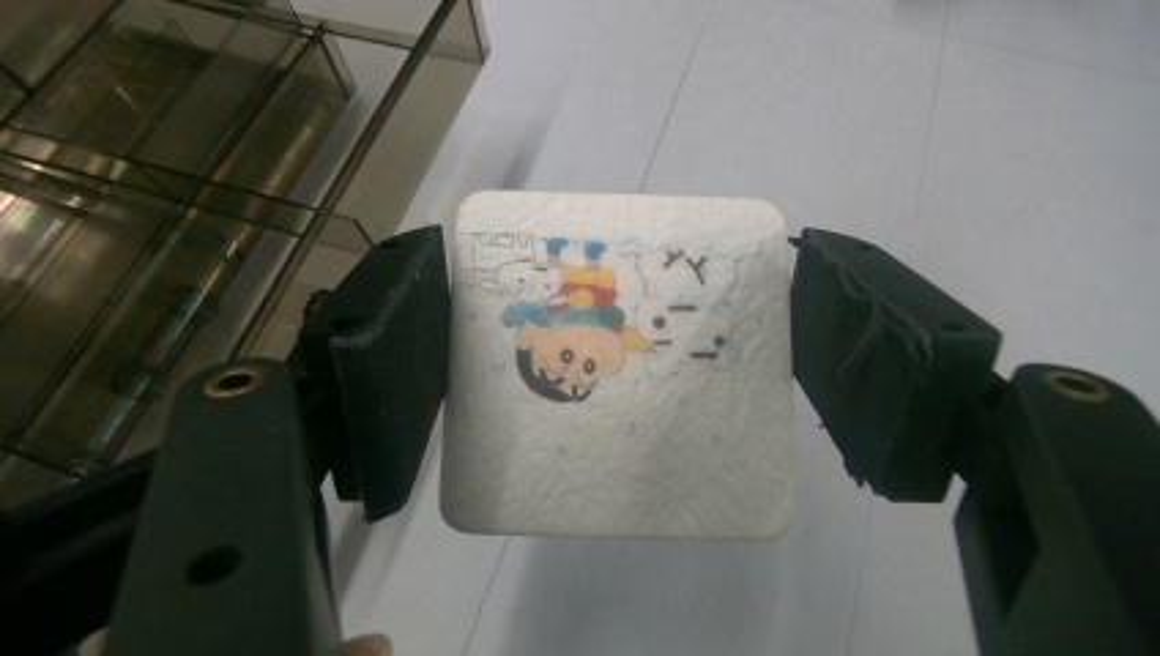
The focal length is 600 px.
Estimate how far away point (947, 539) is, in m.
0.16
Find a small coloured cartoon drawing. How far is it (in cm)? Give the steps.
Location: (578, 340)
Opposite edges: (518, 341), (616, 299)
Size in the image = sqrt((616 - 518)^2 + (341 - 299)^2) = 107 px
Physical size ≈ 1.6 cm
Distance from the camera = focal length * physical size / size in the image = 600 * 1.6 / 107 = 9.0 cm
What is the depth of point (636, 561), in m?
0.16
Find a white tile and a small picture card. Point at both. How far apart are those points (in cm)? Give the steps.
White tile: pixel (800, 118), depth ≈ 21.9 cm
Small picture card: pixel (616, 430), depth ≈ 8.8 cm
Difference across the image ≈ 12.0 cm
Depth difference = 21.9 - 8.8 = 13.1 cm
Distance = sqrt(difference across the image^2 + depth difference^2) = sqrt(12.0^2 + 13.1^2) = 17.8 cm
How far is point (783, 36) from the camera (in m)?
0.24
